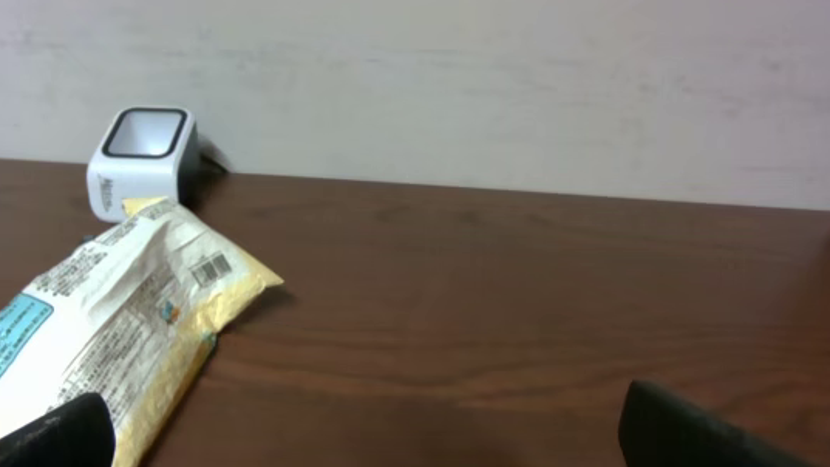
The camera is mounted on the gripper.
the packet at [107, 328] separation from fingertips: 22.4 cm
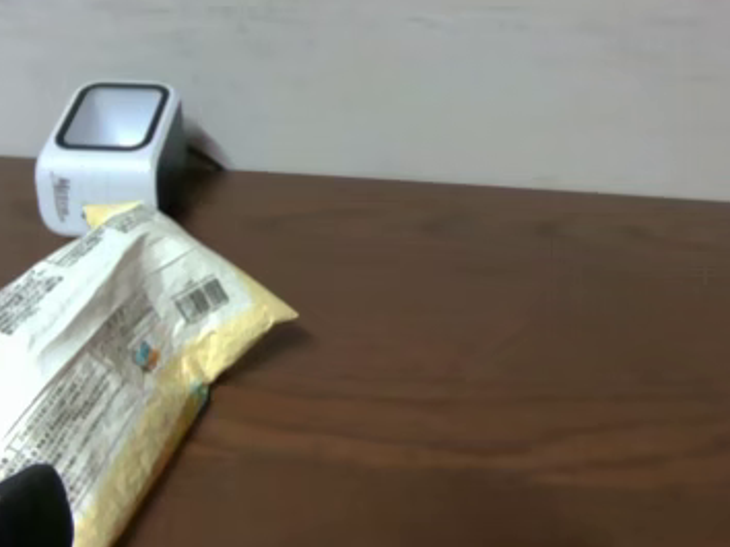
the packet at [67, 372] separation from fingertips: 22.5 cm
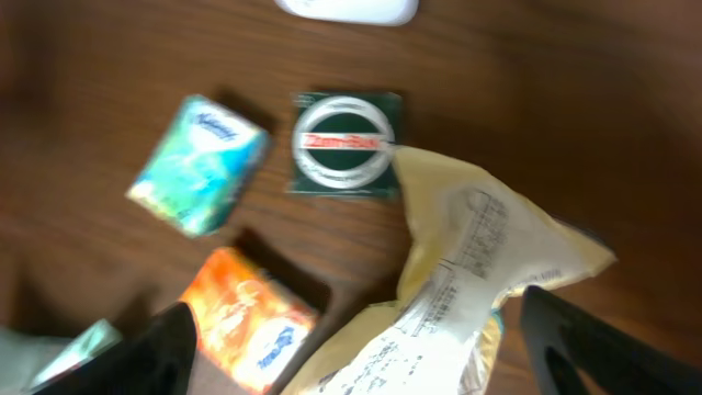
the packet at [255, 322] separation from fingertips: 12.0 cm
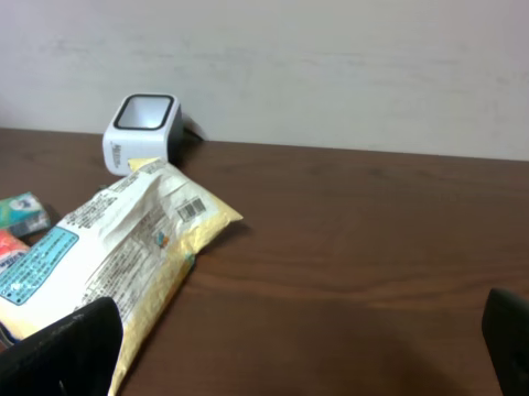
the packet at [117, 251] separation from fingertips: 22.4 cm
